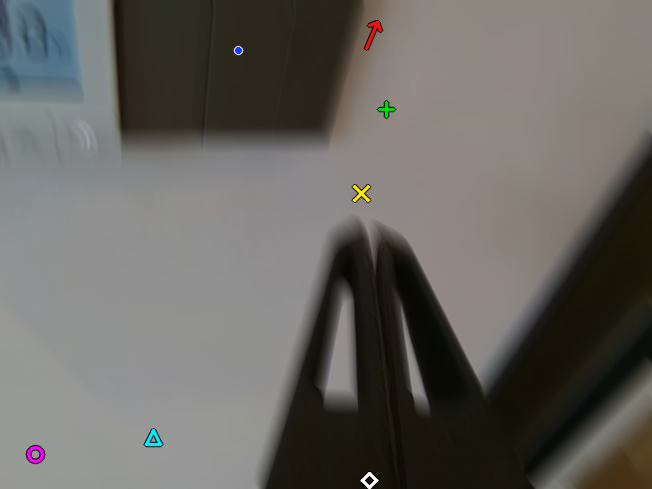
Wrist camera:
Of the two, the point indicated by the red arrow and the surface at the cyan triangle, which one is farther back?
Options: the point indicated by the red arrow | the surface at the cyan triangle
the surface at the cyan triangle
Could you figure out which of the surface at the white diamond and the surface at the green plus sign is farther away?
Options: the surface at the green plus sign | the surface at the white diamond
the surface at the green plus sign
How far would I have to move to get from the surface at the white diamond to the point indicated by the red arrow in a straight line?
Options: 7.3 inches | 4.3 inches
7.3 inches
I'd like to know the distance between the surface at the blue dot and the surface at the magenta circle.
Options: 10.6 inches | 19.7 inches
10.6 inches
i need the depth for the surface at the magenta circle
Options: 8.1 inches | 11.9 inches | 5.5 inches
11.9 inches
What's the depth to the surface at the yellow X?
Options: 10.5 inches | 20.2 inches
10.5 inches
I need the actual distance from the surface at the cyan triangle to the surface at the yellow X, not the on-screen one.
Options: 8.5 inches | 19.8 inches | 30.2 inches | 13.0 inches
8.5 inches
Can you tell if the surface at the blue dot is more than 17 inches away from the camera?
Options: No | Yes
No
